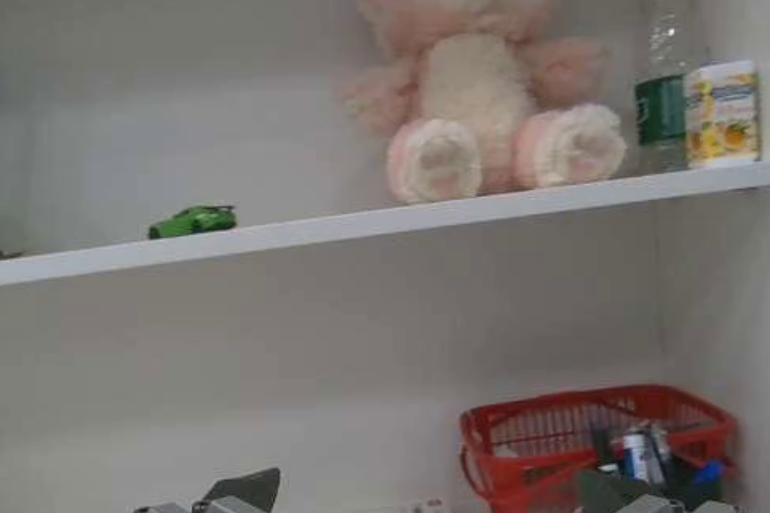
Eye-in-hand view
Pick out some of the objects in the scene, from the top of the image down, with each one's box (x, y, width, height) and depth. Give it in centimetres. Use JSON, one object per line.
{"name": "yellow can", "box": [685, 61, 75, 107], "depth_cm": 49.3}
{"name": "green toy car", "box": [149, 206, 89, 34], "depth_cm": 51.3}

